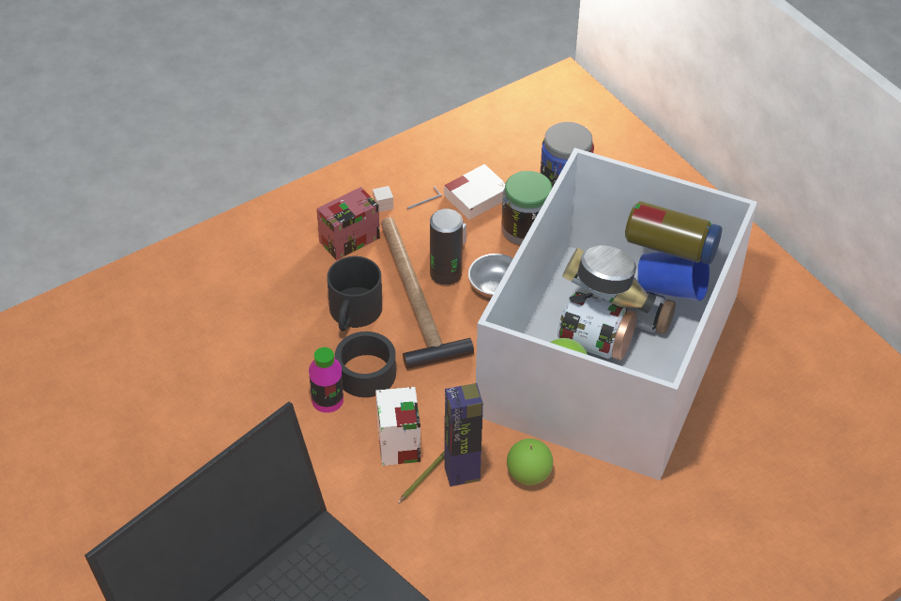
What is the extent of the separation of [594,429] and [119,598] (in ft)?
2.377

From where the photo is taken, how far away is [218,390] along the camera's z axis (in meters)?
2.437

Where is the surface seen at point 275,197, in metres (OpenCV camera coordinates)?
(-0.304, -0.179, 2.716)

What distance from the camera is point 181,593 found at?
212.6 cm

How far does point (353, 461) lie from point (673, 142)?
905 mm

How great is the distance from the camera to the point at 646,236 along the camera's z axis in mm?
2393

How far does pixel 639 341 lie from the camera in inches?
98.61

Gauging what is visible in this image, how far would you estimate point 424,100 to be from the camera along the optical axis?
4125mm

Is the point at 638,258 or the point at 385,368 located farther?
the point at 638,258

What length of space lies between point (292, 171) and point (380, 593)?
1928 mm

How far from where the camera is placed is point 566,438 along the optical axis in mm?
2351

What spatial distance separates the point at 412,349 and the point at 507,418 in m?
0.213

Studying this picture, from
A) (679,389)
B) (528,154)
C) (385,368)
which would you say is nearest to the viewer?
(679,389)

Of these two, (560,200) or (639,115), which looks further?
(639,115)

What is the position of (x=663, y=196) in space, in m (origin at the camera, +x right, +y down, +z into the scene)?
(0.336, -0.164, 2.470)

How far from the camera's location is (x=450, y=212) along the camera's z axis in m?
2.508

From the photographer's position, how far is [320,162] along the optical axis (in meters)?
3.964
